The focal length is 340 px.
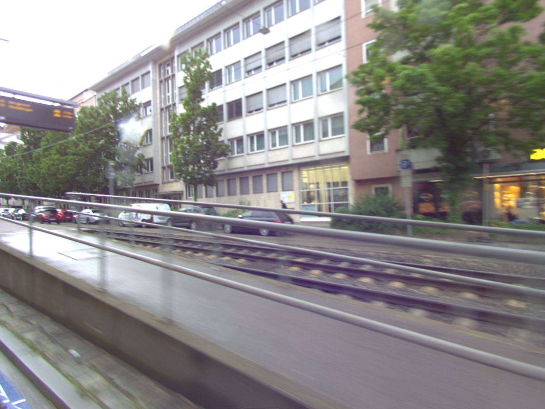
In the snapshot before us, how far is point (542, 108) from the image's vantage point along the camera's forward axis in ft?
38.3

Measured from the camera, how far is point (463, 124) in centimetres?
1339

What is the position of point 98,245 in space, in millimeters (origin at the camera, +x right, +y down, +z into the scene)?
(-3382, 771, 6502)

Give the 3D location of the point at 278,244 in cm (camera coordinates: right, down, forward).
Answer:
(23, 170, 1498)

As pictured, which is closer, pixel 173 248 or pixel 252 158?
pixel 173 248

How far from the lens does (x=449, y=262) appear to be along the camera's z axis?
9.06 m

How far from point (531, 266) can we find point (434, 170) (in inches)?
391

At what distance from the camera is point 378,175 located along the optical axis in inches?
817

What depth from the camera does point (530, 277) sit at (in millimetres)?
7742

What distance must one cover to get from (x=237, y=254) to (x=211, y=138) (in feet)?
53.1

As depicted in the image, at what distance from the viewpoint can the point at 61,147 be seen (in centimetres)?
3658

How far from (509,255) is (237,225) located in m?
12.6

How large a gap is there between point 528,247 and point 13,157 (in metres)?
71.2

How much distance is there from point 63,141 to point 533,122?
137 ft

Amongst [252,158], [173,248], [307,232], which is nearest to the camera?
[173,248]

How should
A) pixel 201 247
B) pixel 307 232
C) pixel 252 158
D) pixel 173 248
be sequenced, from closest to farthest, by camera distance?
pixel 173 248 → pixel 201 247 → pixel 307 232 → pixel 252 158

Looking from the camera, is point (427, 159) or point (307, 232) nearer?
point (427, 159)

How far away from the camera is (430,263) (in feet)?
30.1

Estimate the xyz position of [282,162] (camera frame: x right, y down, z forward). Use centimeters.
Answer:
(71, -306, 2528)

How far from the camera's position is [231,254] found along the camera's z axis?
12089 mm

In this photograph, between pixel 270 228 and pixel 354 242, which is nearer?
pixel 354 242

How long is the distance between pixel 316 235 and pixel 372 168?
570cm

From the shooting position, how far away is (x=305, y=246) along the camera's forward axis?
14128 millimetres
